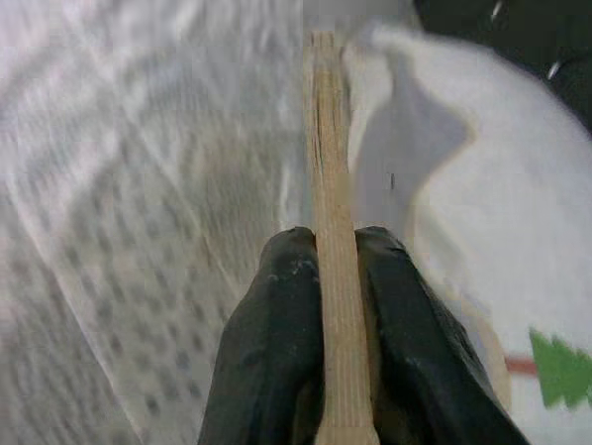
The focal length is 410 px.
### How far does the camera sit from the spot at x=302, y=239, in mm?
78 millimetres.

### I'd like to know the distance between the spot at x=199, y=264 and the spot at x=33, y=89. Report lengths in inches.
6.4 inches.

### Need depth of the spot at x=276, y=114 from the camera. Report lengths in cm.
42.7 centimetres.

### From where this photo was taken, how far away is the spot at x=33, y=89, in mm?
275 millimetres.

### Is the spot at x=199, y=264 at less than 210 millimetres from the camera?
No.

